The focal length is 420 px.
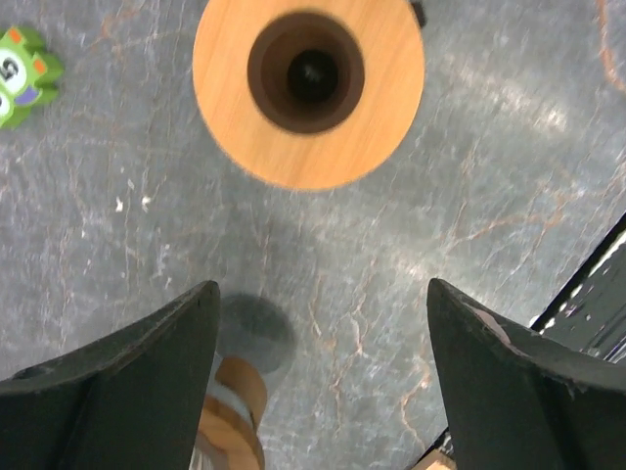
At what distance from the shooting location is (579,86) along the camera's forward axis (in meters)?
0.283

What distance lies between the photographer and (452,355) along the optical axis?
4.60 inches

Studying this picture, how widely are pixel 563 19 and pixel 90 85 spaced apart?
344mm

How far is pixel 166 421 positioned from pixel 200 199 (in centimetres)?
26.5

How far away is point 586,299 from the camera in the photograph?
0.329 metres

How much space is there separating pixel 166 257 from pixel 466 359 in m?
0.311

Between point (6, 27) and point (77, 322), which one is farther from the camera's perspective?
point (77, 322)

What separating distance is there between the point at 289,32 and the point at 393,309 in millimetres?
232

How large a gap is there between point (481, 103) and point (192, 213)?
0.239m

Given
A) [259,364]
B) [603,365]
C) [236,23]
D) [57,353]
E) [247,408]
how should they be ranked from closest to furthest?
1. [603,365]
2. [236,23]
3. [247,408]
4. [259,364]
5. [57,353]

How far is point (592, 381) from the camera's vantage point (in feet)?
0.204

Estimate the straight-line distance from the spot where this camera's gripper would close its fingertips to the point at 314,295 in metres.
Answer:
0.215

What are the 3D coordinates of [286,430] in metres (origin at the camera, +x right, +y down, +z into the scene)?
(-0.026, 0.190, 0.412)

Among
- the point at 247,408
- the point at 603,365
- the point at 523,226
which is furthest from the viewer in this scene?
the point at 523,226

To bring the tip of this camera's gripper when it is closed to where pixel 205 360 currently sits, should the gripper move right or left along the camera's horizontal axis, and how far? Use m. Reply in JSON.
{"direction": "left", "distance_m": 0.036}

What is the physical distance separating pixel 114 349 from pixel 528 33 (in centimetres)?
30.9

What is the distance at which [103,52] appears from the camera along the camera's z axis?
1.055 ft

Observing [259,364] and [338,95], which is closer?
[338,95]

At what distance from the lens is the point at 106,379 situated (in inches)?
2.90

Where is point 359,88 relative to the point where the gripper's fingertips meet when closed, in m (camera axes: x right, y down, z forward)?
(0.020, -0.093, 0.065)

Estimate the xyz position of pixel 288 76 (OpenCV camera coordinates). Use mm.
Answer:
(-14, -88, 237)

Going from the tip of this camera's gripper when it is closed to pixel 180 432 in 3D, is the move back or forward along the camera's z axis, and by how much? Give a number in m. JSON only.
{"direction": "back", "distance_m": 0.041}

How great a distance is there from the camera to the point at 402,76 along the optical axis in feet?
0.688

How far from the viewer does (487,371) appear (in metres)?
0.092

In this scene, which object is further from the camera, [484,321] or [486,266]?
[486,266]

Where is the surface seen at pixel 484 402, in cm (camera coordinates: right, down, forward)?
(3.8, 3.8, 9.3)

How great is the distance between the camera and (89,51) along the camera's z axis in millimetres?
323
